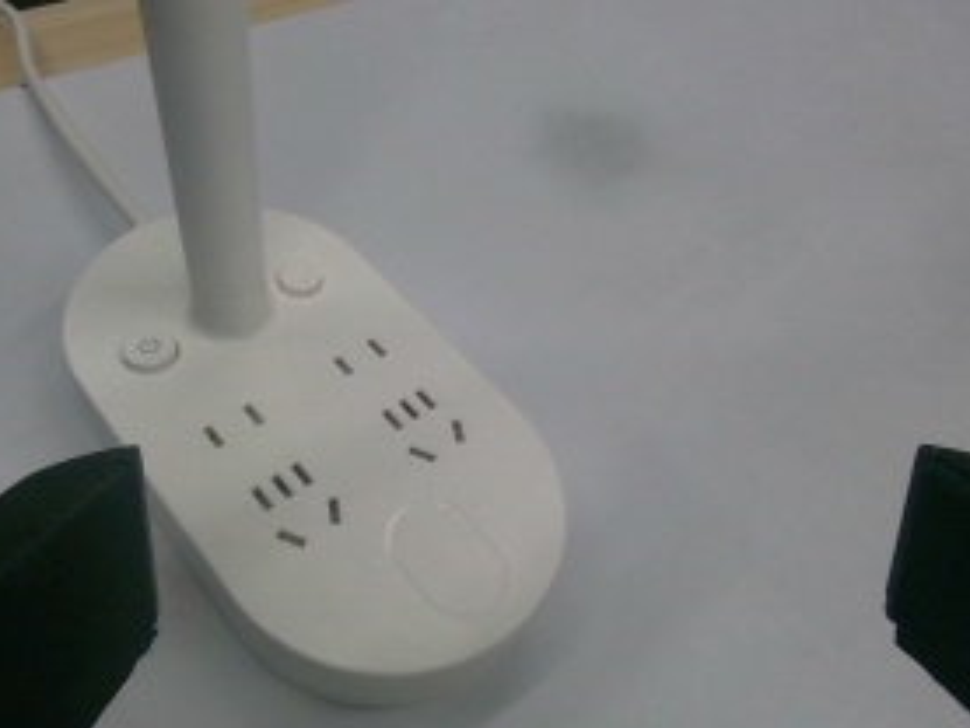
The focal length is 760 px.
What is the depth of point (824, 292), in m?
0.33
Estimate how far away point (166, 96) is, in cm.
16.7
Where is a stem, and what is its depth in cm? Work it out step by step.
Pixel: (208, 159)
Edges: (168, 169), (255, 163)
Size in pixels = √((255 − 168)² + (169 − 163)²) = 87 px
Actual size ≈ 2.1 cm
Depth = focal length × actual size / size in pixels = 760 × 2.1 / 87 = 18.3 cm
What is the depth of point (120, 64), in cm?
34.5
